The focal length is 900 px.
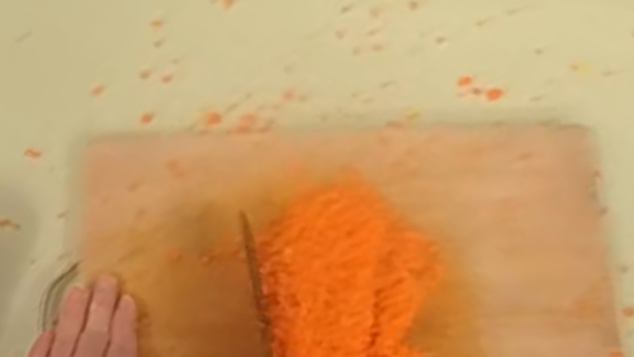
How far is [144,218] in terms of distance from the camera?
628mm

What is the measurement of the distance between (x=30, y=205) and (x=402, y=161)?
27.3 centimetres

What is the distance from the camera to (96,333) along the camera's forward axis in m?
0.58

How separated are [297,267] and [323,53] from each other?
183 mm

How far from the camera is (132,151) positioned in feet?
2.13

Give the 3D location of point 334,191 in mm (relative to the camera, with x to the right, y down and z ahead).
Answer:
(12, 9, 644)

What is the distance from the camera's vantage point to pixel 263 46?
70.2 cm

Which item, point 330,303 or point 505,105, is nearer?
point 330,303

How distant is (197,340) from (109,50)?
0.791 ft

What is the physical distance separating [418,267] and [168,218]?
0.583ft

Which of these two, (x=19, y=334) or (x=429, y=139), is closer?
(x=19, y=334)

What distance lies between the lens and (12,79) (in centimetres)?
67.5

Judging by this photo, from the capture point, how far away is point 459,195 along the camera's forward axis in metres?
0.65

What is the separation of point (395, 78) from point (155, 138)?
18.8cm

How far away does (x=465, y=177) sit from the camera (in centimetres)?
65.7

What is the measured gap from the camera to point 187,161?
0.65m

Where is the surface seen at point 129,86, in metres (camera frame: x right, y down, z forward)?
(-0.143, -0.071, 0.680)

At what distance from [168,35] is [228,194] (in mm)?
147

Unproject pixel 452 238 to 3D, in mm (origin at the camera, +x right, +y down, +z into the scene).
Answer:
(94, 42, 640)

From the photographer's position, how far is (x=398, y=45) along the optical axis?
2.330 ft
